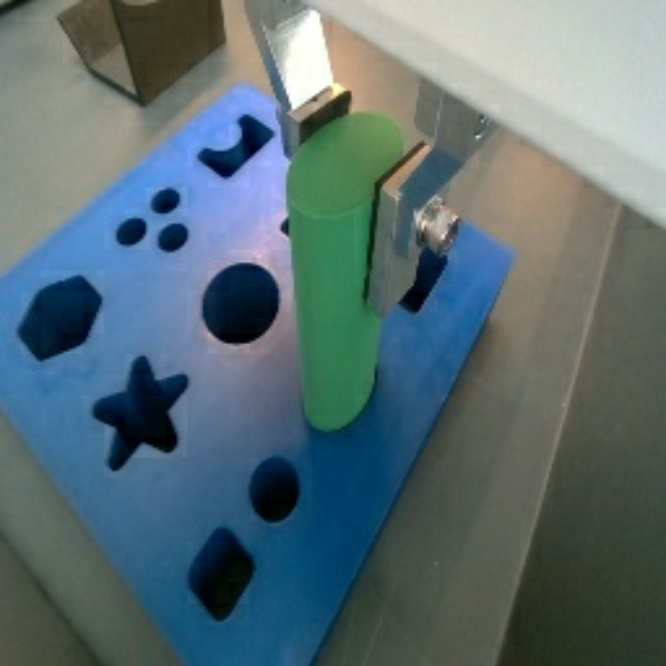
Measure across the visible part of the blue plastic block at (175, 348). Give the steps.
True size ≈ 23.0 cm
Opposite edges: (29, 257), (399, 488)
Size in the image = √((399 - 29)² + (488 - 257)²) = 436 px
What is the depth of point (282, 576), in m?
0.164
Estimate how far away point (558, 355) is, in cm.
27.3
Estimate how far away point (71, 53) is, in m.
0.431
